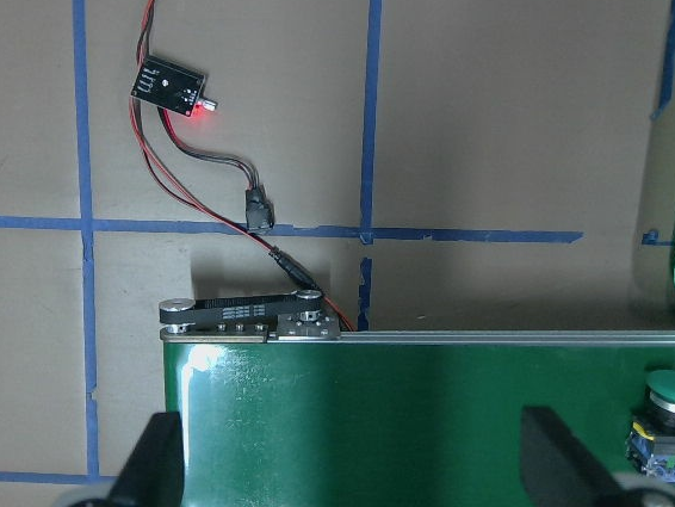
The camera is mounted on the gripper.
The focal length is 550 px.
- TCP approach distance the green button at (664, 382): 253 millimeters.
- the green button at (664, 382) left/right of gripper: Right.
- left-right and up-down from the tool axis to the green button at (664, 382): Right 261 millimeters; down 93 millimeters.
